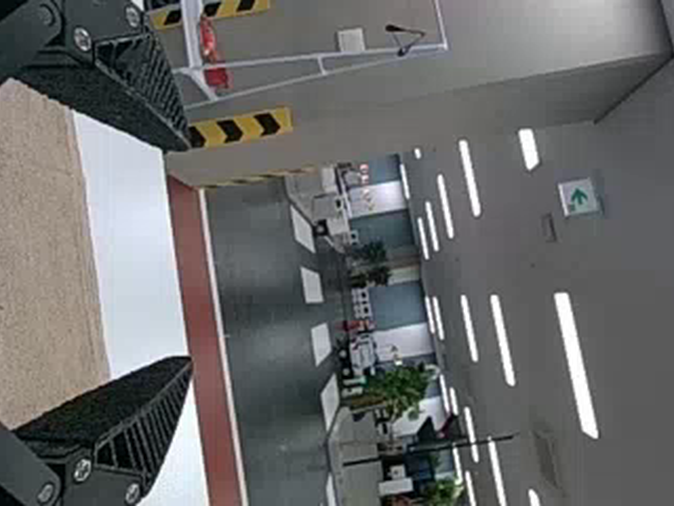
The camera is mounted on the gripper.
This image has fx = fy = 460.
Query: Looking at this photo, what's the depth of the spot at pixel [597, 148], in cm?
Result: roughly 295.5 centimetres
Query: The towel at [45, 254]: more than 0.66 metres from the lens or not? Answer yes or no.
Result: no
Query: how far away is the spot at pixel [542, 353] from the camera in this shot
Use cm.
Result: roughly 478.9 centimetres
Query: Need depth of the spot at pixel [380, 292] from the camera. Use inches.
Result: roughly 430.0 inches
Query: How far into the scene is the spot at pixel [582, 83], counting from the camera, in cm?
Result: roughly 231.0 centimetres
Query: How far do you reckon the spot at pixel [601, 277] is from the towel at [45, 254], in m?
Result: roughly 3.567 metres
